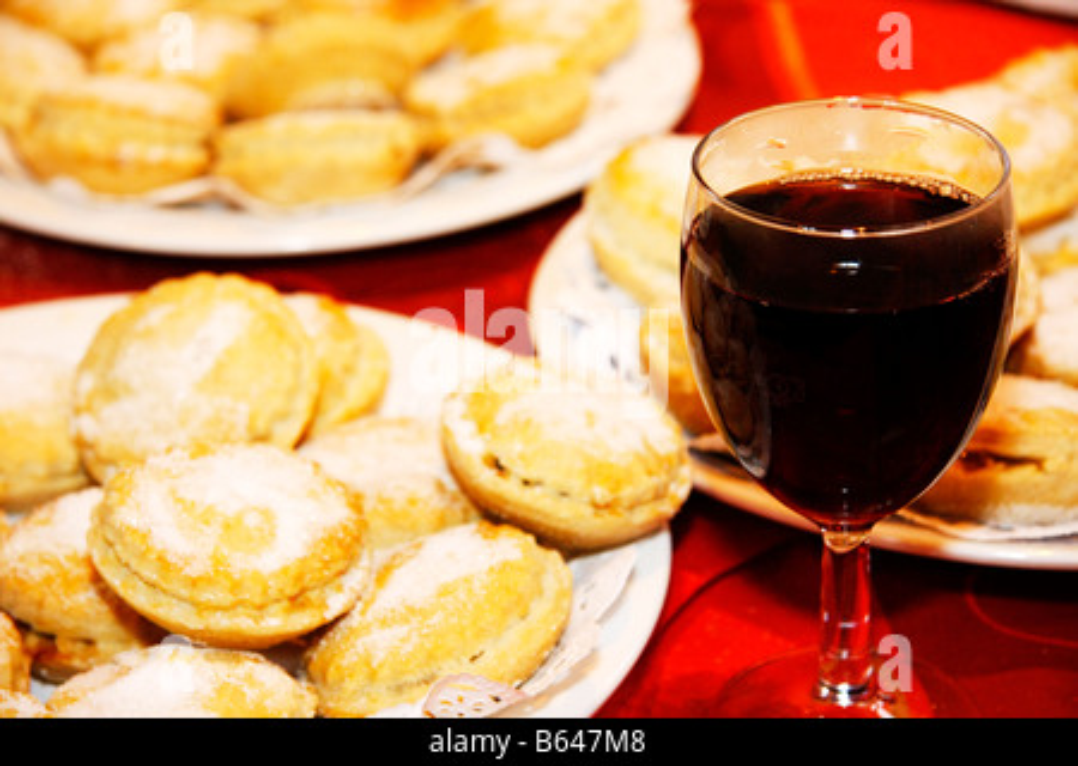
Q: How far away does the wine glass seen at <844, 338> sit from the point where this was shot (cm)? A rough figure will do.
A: From the lens, the wine glass seen at <844, 338> is about 39 cm away.
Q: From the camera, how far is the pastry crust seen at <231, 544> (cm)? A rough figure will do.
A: From the lens, the pastry crust seen at <231, 544> is about 44 cm away.
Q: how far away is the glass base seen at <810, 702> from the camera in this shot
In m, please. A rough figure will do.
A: The z-distance from the camera to the glass base seen at <810, 702> is 0.46 m.
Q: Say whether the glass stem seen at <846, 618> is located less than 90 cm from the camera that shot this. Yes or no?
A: Yes
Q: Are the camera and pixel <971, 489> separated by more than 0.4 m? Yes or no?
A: Yes
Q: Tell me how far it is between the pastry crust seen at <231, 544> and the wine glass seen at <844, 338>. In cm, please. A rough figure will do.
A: The pastry crust seen at <231, 544> and the wine glass seen at <844, 338> are 14 cm apart.
